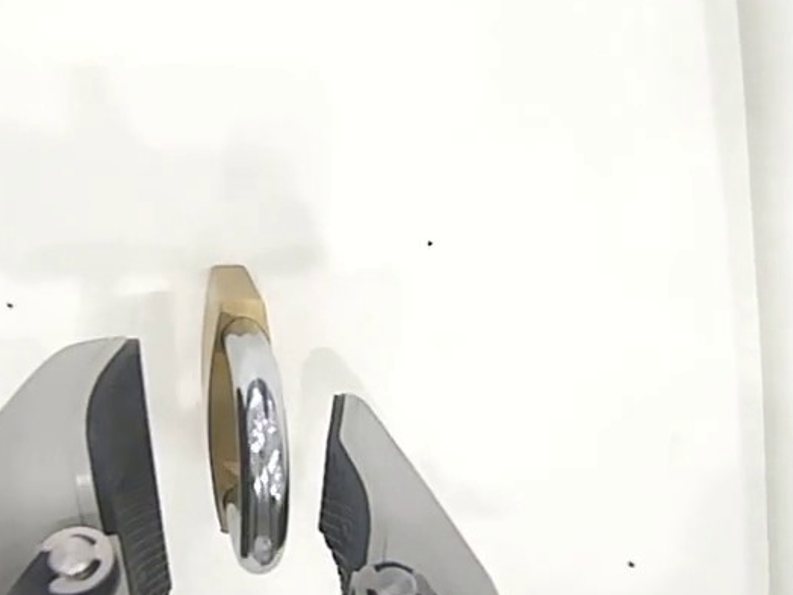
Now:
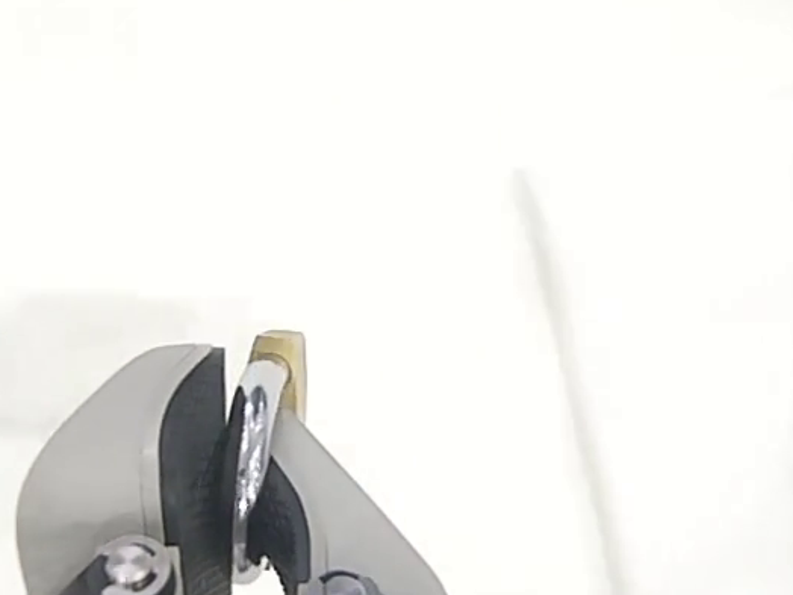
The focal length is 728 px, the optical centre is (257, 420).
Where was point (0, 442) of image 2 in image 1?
[15, 259]
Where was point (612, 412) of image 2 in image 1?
out of view
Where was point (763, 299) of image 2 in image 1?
out of view
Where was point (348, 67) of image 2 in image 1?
out of view
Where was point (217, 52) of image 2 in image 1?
out of view
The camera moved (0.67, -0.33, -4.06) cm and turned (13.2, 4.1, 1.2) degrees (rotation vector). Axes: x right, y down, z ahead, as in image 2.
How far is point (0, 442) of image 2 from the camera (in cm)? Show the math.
Match in image 1: (15, 259)
Lens distortion: small
Corrected for the turn = (15, 259) rotated by (-13.2, -4.1, -1.2) degrees = (-40, 433)
Disparity in x = -40 - 0 = -40 px
Pixels from centre = -40 - 257 = -297 px
Depth = (focal length * move right - pixels from centre * move ahead) / disparity = (728 * 0.67 - (-297) * (-4.06)) / (-40) = (487.76 - 1205.82) / (-40) = -718.06 / (-40) = 18.0 cm
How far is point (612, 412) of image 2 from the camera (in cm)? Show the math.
Match in image 1: out of view, so can't triangulate
Estimated depth ≈ 21.0 cm
